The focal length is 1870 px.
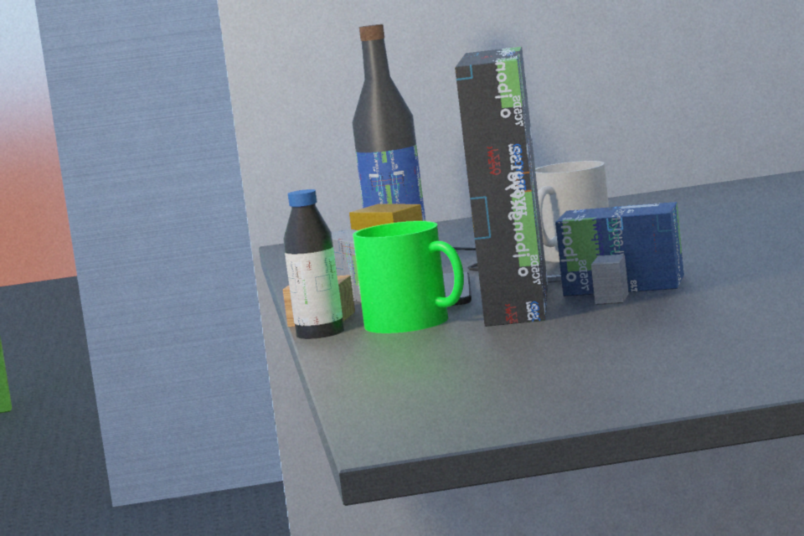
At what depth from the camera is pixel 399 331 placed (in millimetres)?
1961

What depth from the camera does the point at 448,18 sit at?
261.1cm

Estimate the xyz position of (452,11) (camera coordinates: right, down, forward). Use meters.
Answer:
(0.071, -0.358, 2.610)

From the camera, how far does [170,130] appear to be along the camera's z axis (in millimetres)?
3620

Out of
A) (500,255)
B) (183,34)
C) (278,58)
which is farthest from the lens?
(183,34)

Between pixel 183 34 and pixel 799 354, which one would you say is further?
pixel 183 34

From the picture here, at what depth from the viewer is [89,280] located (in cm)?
364.7

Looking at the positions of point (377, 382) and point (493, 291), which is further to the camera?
point (493, 291)

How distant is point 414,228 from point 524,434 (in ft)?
1.767

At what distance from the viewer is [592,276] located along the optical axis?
1972 millimetres

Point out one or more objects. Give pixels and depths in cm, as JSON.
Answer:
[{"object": "box", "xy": [502, 186], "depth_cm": 190.9}, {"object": "mug", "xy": [404, 276], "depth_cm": 195.0}]

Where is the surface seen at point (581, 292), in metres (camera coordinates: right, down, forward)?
(0.195, 0.027, 2.035)

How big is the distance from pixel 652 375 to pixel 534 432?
18.1 centimetres

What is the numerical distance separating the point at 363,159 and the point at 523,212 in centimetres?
42.6

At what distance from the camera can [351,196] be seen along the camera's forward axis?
8.642 feet

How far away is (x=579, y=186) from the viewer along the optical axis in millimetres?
2219

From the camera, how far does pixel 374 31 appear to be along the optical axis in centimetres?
227.7

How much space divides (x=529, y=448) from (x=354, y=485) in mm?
143
